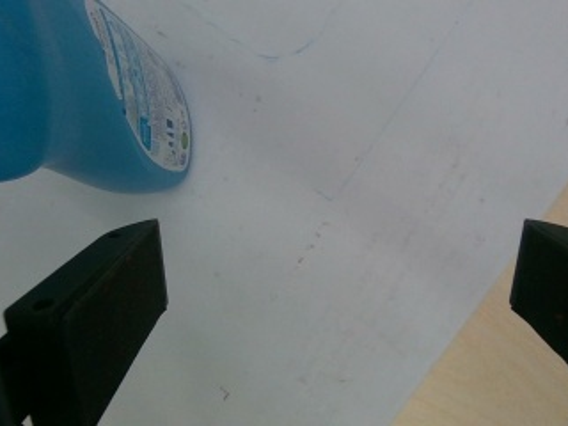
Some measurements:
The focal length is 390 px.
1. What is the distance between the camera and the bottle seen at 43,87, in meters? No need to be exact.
0.12 meters
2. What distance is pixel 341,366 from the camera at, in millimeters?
262 millimeters
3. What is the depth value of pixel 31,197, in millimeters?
271 millimeters
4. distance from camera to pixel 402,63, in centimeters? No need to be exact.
25 centimeters
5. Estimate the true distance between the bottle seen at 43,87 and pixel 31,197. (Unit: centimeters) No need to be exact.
18 centimeters
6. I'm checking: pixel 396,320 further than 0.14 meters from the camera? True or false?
True
